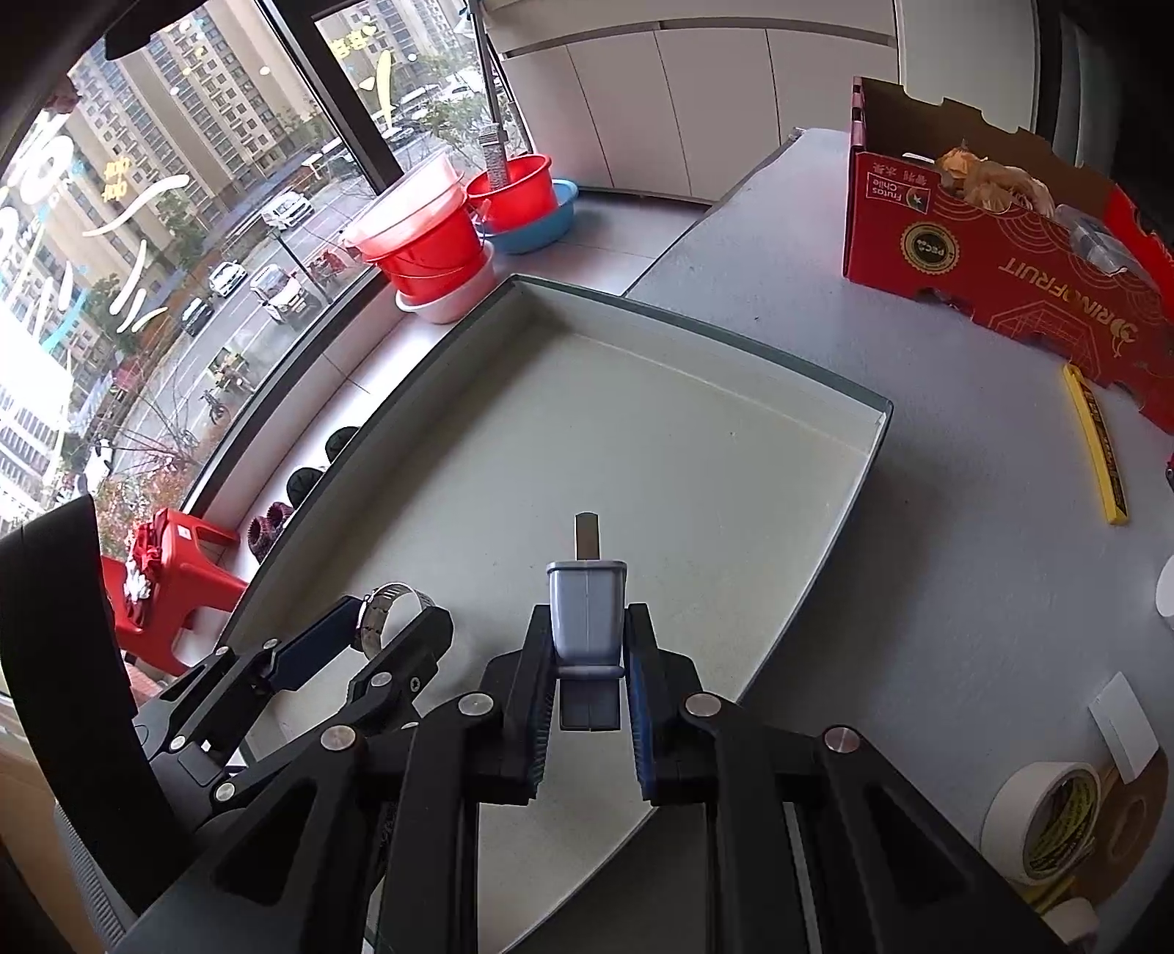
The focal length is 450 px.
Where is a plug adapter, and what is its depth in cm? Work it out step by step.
Position in the image: (587, 616)
Edges: (551, 621), (624, 621)
Span in pixels = 624 - 551 = 73 px
True span ≈ 1.5 cm
Depth = focal length × true span / span in pixels = 450 × 1.5 / 73 = 9.2 cm
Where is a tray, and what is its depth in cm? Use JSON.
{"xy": [705, 330], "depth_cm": 17.5}
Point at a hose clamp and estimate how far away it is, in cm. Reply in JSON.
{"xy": [386, 598], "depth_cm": 17.7}
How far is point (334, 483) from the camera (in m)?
0.194
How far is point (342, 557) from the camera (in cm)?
21.0
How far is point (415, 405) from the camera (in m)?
0.211
